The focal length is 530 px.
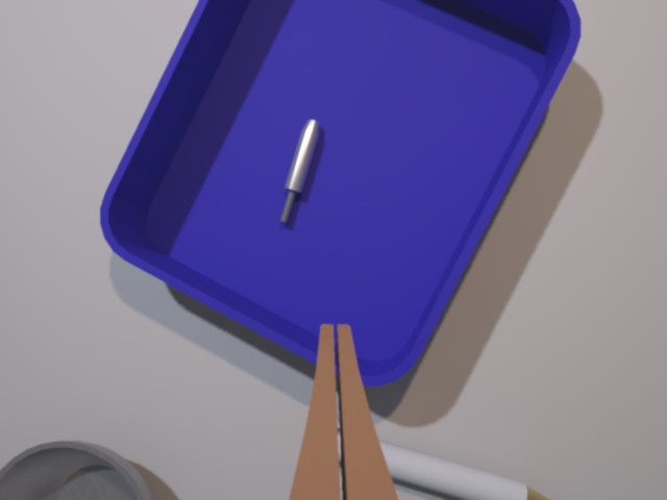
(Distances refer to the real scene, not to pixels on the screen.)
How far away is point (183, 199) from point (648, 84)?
253mm

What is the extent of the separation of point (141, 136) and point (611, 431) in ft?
0.912

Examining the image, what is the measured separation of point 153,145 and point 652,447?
29.6 cm

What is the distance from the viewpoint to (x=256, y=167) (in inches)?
11.46

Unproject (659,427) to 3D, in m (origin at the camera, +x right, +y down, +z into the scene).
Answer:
(0.164, 0.089, 0.264)

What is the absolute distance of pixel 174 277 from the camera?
0.254m

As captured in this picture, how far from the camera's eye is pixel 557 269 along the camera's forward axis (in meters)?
0.273

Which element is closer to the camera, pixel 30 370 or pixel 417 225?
pixel 417 225

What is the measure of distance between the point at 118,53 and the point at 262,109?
95 mm

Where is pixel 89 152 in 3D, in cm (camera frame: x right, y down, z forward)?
(-14.3, -5.7, 30.7)

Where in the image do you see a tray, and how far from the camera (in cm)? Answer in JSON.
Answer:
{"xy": [371, 173], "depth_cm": 28.3}

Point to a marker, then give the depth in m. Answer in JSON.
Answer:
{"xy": [450, 476], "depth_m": 0.261}

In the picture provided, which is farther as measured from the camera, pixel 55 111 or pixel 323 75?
pixel 55 111

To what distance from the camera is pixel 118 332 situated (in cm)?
30.2

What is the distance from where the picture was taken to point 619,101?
27.1cm

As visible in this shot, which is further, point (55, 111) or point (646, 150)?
point (55, 111)

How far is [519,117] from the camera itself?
10.80 inches

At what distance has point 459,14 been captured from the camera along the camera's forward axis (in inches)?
11.01

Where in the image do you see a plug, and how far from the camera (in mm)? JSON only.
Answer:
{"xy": [300, 165], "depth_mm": 278}

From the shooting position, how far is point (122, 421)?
0.300 meters
